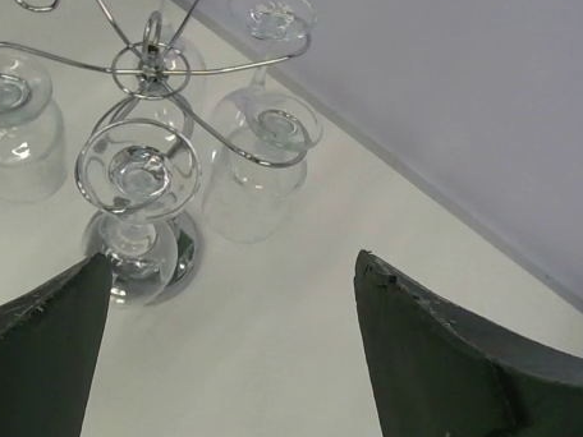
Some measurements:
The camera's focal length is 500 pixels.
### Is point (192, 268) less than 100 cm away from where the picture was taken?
Yes.

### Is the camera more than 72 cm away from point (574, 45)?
No.

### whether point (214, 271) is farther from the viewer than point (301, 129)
Yes.

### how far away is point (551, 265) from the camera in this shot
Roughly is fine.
Approx. 77 cm.

